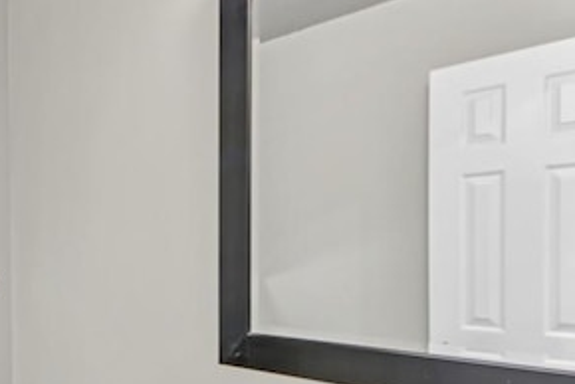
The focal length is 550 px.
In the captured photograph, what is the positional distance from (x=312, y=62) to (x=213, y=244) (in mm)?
386

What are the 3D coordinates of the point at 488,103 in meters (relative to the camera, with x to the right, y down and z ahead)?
(0.28, -0.12, 0.93)

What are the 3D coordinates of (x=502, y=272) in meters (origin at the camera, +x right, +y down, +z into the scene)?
(0.30, 0.12, 0.88)

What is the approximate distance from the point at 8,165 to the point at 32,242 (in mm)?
256

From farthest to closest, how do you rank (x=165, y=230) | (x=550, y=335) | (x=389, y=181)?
1. (x=165, y=230)
2. (x=389, y=181)
3. (x=550, y=335)

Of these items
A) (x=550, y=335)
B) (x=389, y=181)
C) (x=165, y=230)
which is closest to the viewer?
(x=550, y=335)

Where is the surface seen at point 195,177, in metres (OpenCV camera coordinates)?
(-0.20, -0.03, 1.15)

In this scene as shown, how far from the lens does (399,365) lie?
0.91 meters

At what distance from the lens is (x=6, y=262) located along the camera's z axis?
1454mm

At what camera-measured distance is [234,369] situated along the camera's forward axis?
1049mm

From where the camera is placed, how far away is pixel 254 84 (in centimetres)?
111

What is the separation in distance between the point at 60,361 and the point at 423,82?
1.06m

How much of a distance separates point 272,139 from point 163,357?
1.69 feet

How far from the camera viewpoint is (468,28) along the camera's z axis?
0.97 meters

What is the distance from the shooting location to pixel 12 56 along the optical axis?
5.03 feet

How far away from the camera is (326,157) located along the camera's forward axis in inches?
41.2

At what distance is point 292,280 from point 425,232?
24 cm

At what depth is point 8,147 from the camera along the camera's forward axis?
1.51 metres

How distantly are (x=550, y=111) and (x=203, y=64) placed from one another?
2.04ft

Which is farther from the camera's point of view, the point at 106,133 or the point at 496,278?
the point at 106,133

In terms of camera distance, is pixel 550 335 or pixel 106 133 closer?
pixel 550 335

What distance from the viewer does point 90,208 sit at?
131 centimetres

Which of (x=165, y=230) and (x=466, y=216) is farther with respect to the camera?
(x=165, y=230)
